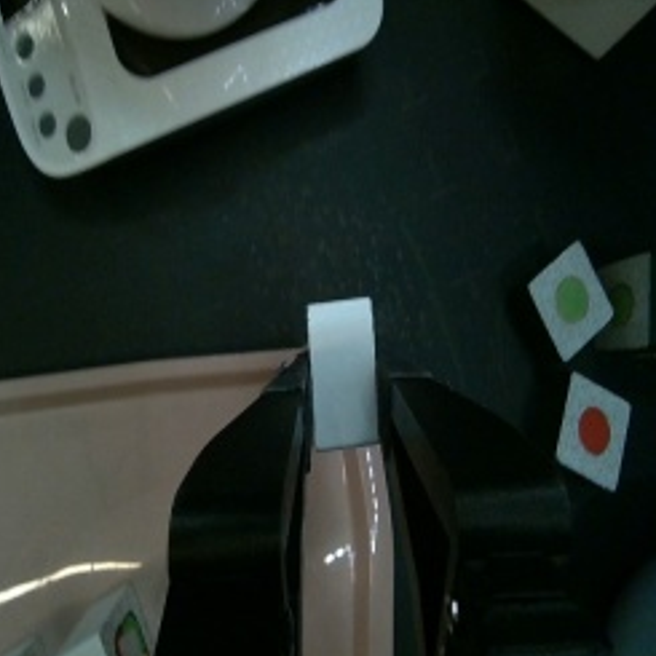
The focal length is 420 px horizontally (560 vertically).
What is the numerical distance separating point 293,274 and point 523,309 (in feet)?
0.42

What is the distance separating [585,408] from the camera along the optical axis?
0.22 metres

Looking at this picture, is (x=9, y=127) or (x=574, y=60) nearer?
(x=9, y=127)

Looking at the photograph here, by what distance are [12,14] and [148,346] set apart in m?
0.13

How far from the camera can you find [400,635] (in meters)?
0.21

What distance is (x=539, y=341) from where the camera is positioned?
0.23 metres

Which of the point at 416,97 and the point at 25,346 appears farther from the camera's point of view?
the point at 416,97

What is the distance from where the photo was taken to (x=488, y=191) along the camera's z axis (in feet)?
0.78

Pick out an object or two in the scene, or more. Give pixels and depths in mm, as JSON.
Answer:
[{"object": "pink plate", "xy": [113, 515], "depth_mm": 197}]

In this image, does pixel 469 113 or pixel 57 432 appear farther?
pixel 469 113

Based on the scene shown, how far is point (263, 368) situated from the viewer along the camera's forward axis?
0.20 m

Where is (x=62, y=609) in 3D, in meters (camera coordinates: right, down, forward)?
(-0.121, 0.096, 0.190)

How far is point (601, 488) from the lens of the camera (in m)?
0.23

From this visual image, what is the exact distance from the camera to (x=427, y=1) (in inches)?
9.39

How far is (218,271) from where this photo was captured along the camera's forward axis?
21.5 cm

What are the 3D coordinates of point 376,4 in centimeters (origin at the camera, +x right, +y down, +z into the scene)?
(2.3, -11.8, 20.1)

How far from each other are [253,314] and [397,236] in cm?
8.4

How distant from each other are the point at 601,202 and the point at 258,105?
7.91 inches
